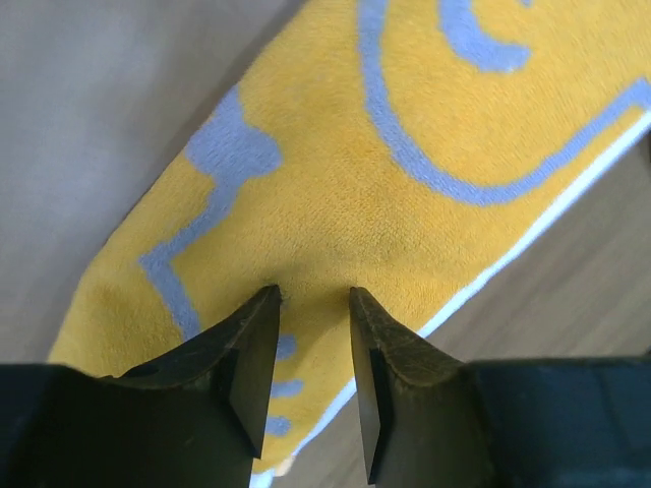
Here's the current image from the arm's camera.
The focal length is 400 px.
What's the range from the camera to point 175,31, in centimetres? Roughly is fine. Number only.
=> 11
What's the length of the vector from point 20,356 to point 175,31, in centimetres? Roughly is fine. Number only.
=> 12
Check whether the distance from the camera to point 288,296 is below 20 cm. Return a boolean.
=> True
